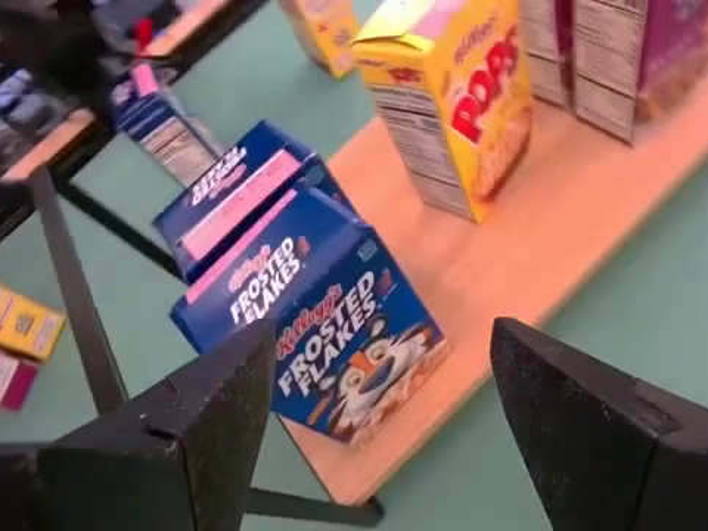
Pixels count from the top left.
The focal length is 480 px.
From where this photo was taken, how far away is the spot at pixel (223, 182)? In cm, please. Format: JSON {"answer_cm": 19.9}
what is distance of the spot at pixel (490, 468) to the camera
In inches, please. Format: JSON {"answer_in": 10.2}
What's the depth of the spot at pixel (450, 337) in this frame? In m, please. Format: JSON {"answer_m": 0.259}
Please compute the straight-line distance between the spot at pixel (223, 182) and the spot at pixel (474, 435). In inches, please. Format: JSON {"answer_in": 7.6}
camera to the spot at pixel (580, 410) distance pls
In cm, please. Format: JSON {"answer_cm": 7.3}
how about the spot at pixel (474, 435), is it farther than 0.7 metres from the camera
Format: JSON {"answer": false}
